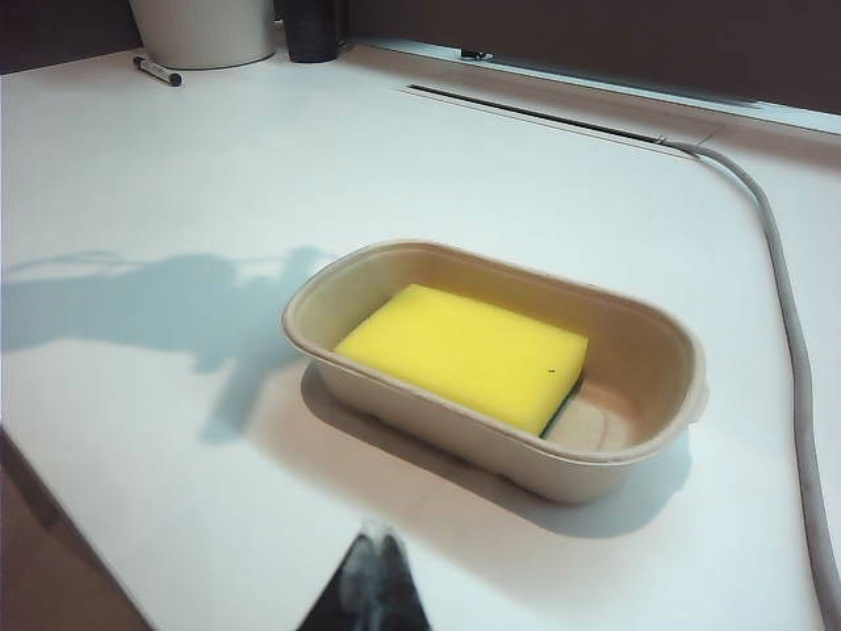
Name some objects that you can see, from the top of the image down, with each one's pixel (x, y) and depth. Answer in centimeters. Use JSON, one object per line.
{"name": "white bucket", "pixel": [180, 34], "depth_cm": 80.6}
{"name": "marker pen", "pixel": [142, 63], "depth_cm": 84.1}
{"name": "yellow sponge", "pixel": [517, 370], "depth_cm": 26.4}
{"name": "gray cable", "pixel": [821, 569], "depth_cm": 21.7}

